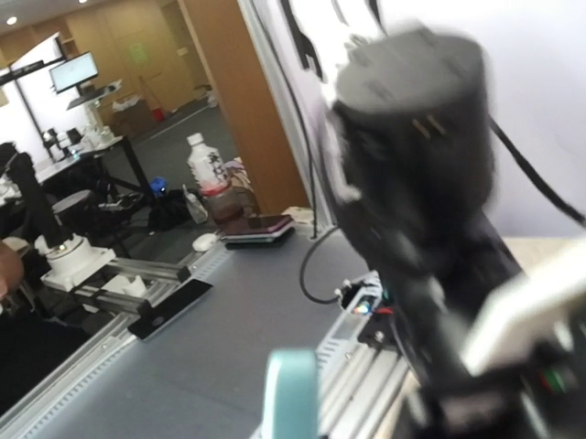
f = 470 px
State how much farther from the camera the spot at <219, 129> is than the spot at <235, 273>. 449.4 centimetres
State how much farther from the camera the spot at <88, 204> is than the spot at <264, 82>. 95.7 centimetres
The spot at <116, 336> is how far from the camera? 81.1 centimetres
